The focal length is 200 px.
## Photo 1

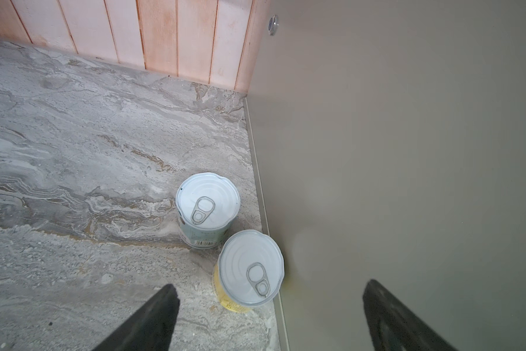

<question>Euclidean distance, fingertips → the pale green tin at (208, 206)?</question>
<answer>About 16.2 cm.</answer>
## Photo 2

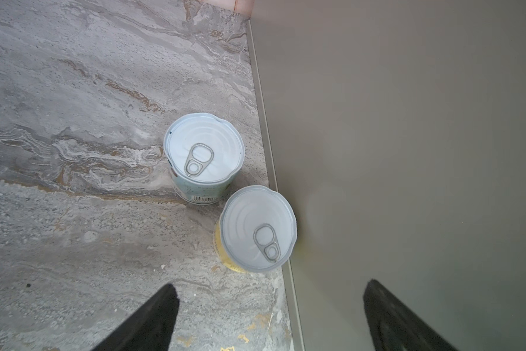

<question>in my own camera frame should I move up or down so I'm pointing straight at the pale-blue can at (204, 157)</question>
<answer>Nudge it up.</answer>
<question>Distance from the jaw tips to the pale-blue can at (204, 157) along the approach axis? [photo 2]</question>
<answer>I'd say 11.8 cm.</answer>
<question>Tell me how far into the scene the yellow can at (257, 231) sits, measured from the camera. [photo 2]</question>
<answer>Approximately 18.3 cm.</answer>
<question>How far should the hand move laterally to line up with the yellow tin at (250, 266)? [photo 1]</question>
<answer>I'd say 2.0 cm to the left.</answer>
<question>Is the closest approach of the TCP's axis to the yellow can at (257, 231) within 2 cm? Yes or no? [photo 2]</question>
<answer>No</answer>
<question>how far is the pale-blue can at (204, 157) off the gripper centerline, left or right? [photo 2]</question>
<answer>Something like 6.1 cm to the left.</answer>
